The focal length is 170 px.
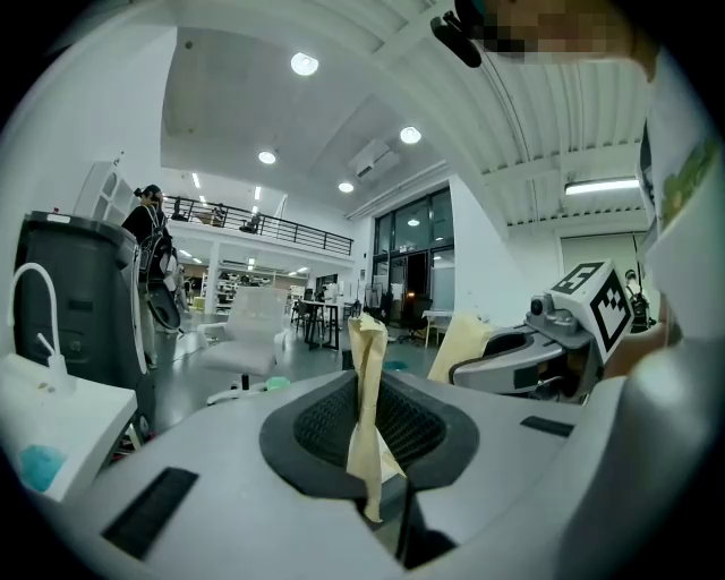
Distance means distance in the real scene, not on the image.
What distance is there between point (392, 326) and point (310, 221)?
5.088 m

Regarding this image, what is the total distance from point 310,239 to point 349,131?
3.894 meters

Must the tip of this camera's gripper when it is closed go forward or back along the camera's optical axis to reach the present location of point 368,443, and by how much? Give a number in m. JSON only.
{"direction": "back", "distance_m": 0.020}

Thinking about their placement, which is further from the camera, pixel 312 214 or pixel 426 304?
pixel 312 214

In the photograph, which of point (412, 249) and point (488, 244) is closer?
point (488, 244)

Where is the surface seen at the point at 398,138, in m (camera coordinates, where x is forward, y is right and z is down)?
(3.946, 1.006, -4.338)

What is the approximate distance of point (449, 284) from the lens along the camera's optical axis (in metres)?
4.518

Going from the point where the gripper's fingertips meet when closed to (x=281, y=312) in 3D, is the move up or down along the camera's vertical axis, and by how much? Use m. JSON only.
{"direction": "down", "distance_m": 0.128}

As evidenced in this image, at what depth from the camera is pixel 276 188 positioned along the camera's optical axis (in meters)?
5.254

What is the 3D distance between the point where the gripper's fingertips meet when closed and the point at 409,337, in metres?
4.132

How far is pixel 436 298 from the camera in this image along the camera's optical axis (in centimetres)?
479.0

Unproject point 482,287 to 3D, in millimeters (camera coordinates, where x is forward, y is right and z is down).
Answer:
(3530, 2770, -41)

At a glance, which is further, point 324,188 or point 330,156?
point 324,188

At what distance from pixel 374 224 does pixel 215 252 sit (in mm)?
5807

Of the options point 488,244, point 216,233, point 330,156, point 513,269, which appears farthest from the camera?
point 330,156

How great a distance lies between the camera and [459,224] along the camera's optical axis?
3.978m

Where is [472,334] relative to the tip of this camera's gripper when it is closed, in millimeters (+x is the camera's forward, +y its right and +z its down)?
(31, 94, -11)

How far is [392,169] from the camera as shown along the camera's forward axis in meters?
5.138

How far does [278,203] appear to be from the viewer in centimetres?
639.9

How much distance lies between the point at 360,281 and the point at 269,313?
5645mm

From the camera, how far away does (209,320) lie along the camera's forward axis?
3487 millimetres

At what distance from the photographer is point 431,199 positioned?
507.9 centimetres

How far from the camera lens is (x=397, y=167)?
5001mm

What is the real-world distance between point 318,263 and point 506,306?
20.467 ft

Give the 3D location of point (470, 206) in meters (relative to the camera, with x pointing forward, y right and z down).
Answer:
(3.732, 2.759, -2.118)

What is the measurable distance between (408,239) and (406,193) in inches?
63.66

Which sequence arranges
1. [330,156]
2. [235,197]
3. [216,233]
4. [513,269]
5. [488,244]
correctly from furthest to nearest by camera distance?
1. [235,197]
2. [330,156]
3. [216,233]
4. [488,244]
5. [513,269]
